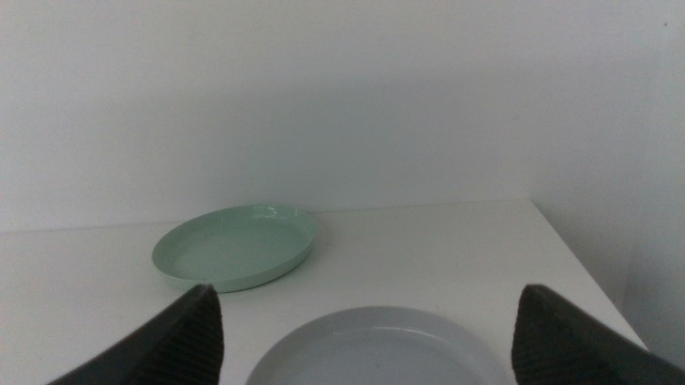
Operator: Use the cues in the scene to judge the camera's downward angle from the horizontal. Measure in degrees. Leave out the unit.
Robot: 22
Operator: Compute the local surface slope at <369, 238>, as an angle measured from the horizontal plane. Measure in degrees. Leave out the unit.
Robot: 0
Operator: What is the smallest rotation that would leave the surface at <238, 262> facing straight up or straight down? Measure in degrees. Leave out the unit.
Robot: 1
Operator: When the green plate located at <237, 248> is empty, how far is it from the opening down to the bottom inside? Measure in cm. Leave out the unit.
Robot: 1.4
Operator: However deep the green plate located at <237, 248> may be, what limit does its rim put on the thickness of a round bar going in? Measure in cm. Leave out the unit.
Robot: 18.0
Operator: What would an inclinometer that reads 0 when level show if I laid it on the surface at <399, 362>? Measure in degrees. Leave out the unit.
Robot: 1
